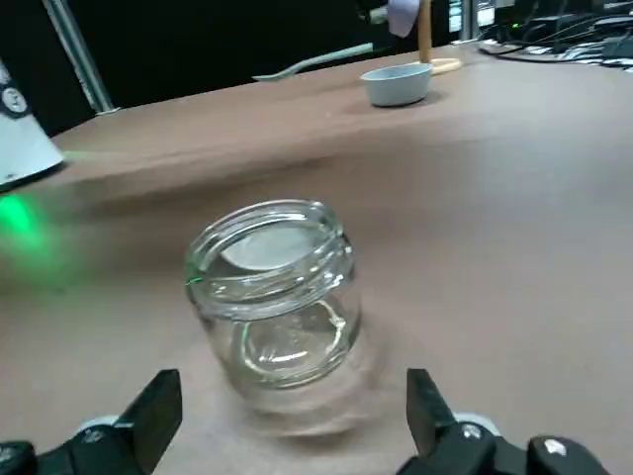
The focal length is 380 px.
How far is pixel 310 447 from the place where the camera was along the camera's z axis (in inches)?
6.35

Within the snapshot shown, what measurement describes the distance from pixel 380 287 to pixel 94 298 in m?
0.218

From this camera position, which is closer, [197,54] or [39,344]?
[39,344]

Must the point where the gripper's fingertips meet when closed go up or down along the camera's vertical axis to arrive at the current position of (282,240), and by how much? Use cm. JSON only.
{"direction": "up", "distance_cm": 5.4}

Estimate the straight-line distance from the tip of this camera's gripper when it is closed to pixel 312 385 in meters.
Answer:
0.038

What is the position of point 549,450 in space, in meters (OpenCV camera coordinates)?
(0.054, 0.049, 0.089)

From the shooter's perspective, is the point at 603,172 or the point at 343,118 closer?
the point at 603,172

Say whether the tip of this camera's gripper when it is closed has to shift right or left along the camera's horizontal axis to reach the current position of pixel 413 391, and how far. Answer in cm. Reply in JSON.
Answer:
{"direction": "right", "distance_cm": 4.0}

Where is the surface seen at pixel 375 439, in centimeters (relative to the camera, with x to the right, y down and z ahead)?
(2.4, 8.4, 15.9)

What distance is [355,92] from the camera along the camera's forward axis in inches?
31.09

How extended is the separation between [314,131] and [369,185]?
9.76 inches

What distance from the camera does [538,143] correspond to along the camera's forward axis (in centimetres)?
39.5

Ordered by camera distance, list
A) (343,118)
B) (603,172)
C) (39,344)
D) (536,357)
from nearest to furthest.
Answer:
(536,357) < (39,344) < (603,172) < (343,118)

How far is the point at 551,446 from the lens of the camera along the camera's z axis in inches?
3.52

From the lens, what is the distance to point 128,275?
313 mm

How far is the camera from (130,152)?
27.11 inches

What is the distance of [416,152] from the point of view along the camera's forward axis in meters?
0.436

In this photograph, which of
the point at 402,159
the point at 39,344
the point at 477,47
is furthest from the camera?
the point at 477,47

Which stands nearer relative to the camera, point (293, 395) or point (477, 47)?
point (293, 395)

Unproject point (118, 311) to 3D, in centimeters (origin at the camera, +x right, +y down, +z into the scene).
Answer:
(-14.3, 5.2, 27.3)

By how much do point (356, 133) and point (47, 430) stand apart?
47.0 centimetres

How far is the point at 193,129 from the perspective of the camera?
30.27 inches

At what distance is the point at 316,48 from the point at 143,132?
23.49 inches

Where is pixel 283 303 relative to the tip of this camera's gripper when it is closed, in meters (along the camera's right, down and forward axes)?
(-0.007, -0.026, 0.018)

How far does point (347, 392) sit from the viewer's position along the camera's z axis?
0.595 ft

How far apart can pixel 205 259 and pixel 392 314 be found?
0.357ft

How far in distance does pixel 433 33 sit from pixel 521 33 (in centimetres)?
31.4
